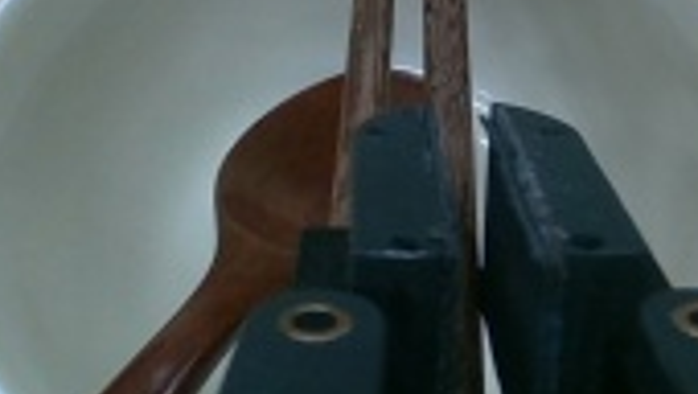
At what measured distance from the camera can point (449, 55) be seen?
0.343 ft

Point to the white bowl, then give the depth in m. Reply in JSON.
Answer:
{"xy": [166, 149], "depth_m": 0.176}

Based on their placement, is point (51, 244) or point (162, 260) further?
point (162, 260)

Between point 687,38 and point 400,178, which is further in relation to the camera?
point 687,38

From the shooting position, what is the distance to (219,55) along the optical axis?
7.01 inches

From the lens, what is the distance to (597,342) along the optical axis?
7.5cm

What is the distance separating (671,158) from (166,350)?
8.7cm

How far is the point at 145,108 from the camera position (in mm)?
171

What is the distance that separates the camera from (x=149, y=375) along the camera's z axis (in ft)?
0.31

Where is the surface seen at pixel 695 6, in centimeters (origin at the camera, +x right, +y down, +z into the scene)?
(5.3, -2.9, 13.2)

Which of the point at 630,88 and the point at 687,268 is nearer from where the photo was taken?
the point at 687,268

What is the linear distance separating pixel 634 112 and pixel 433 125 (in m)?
0.07

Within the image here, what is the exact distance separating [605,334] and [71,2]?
0.11 m

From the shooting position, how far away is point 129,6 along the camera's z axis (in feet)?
0.53

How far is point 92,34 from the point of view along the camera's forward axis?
15.8 cm

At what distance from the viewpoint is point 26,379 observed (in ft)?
0.40

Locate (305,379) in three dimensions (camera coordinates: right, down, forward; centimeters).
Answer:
(-0.3, 1.3, 6.4)

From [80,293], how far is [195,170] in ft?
0.13
